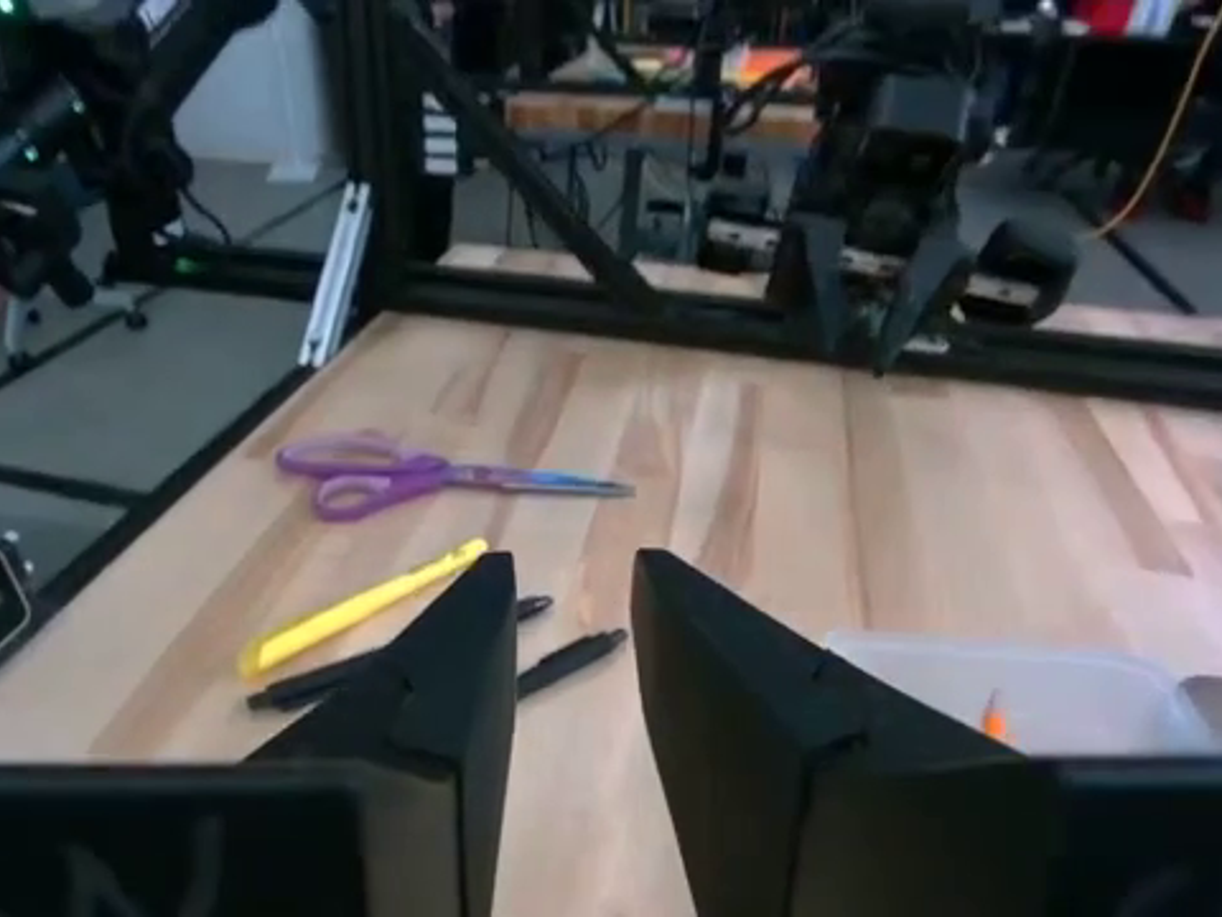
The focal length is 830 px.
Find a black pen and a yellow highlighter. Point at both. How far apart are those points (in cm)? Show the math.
Black pen: at (594, 648), depth ~ 36.9 cm
Yellow highlighter: at (350, 612), depth ~ 38.8 cm
Gap across the image ~ 11.3 cm
Depth gap = 38.8 - 36.9 = 1.9 cm
Distance = sqrt(gap across the image**2 + depth gap**2) = sqrt(11.3**2 + 1.9**2) = 11.5 cm
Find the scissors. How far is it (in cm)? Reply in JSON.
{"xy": [372, 472], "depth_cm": 48.7}
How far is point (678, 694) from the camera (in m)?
0.087
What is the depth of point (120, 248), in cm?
76.6
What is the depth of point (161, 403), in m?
2.298
